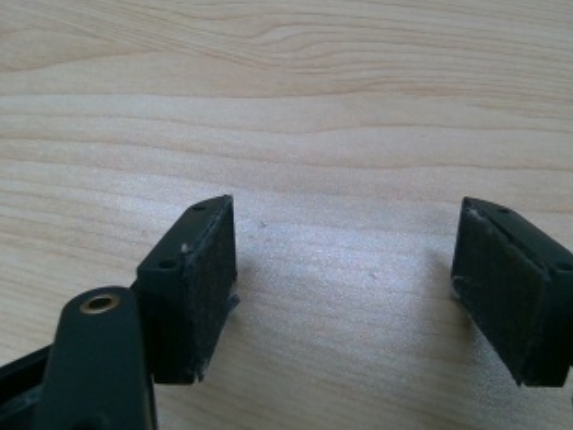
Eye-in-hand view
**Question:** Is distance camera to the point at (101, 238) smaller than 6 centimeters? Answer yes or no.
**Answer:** No.

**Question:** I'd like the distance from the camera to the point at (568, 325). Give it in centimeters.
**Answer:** 6.1 centimeters.

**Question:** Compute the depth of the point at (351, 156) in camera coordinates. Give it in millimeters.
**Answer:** 124 millimeters.

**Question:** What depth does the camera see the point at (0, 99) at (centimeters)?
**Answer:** 14.4 centimeters.

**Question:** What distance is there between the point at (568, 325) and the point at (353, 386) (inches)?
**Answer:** 1.9 inches.

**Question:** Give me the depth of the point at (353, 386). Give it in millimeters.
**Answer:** 92 millimeters.

